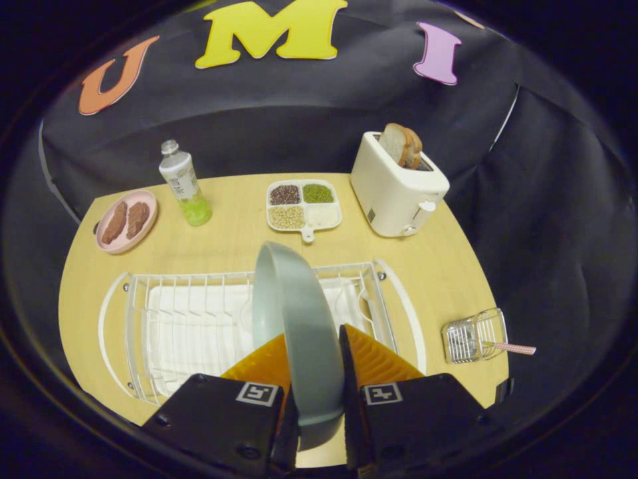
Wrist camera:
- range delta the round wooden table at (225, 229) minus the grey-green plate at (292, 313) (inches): 12.5
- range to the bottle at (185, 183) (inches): 12.4
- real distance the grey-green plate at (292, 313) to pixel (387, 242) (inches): 15.0
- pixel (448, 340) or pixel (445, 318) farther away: pixel (445, 318)
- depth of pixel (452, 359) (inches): 10.2
